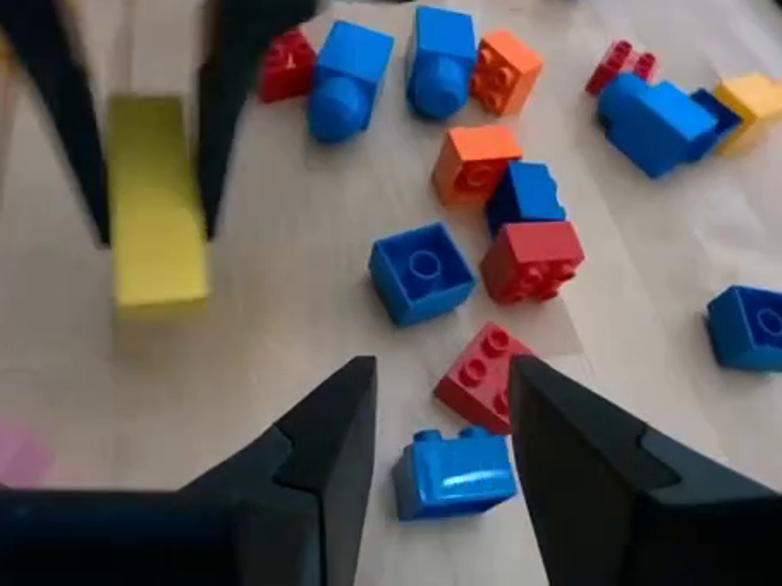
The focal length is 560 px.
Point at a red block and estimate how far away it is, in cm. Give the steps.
Position in the image: (471, 389)
Edge pixels: (466, 417), (522, 344)
Size in the image = √((522 - 466)² + (417 - 344)²) = 92 px
Physical size ≈ 3.6 cm
Depth = focal length × physical size / size in the image = 560 × 3.6 / 92 = 21.9 cm
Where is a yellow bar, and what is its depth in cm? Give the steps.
Position in the image: (157, 231)
Edge pixels: (110, 204), (199, 199)
Size in the image = √((199 - 110)² + (204 - 199)²) = 89 px
Physical size ≈ 2.4 cm
Depth = focal length × physical size / size in the image = 560 × 2.4 / 89 = 15.1 cm
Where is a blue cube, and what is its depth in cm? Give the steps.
Position in the image: (760, 337)
Edge pixels: (761, 289), (761, 370)
Size in the image = 370 - 289 = 81 px
Physical size ≈ 3.6 cm
Depth = focal length × physical size / size in the image = 560 × 3.6 / 81 = 24.9 cm
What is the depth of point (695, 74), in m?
0.378
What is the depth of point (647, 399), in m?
0.236
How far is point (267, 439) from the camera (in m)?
0.071
